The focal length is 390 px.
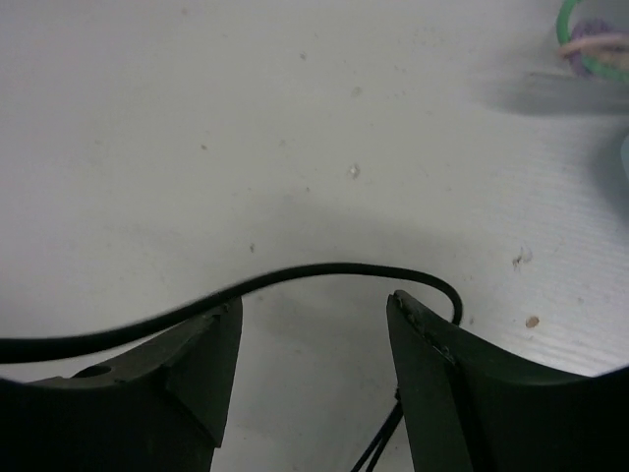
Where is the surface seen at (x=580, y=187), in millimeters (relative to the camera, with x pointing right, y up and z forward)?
(115, 23, 168)

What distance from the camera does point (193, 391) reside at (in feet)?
0.29

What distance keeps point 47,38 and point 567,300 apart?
407 mm

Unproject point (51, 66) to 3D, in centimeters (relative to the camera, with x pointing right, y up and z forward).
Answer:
(-21.3, 13.7, 30.4)

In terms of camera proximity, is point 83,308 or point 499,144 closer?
point 499,144

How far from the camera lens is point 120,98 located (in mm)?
271

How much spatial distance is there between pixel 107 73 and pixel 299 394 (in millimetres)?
263

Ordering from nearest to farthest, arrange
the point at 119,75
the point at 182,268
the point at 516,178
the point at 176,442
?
the point at 176,442 < the point at 516,178 < the point at 182,268 < the point at 119,75

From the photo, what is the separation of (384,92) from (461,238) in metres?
0.09

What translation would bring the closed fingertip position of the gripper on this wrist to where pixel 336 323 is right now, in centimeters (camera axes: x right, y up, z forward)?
(1.0, -1.8, 4.1)

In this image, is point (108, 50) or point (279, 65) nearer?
point (279, 65)

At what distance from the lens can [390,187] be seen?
0.642ft

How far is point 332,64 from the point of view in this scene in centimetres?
22.2

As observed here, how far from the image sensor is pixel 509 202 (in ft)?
0.58

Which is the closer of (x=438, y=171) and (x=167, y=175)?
(x=438, y=171)

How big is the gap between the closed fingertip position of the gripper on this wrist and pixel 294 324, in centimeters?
5.3

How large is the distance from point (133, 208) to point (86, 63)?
5.34 inches

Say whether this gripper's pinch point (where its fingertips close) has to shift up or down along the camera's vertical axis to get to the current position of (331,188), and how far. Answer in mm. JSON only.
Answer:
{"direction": "up", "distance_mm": 50}

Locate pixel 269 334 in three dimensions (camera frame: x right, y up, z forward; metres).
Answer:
(-0.026, -0.050, 0.200)

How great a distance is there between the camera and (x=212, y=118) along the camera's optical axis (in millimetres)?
241

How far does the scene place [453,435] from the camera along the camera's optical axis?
0.255 ft

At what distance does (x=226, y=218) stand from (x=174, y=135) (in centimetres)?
7.3

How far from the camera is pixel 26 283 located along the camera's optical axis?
10.35 inches

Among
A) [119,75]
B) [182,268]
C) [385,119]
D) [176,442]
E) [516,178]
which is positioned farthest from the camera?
[119,75]

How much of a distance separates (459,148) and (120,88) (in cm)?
23.6

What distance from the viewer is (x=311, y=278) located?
19.9cm

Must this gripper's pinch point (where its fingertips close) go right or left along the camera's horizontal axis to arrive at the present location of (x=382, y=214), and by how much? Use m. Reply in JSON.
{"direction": "right", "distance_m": 0.034}
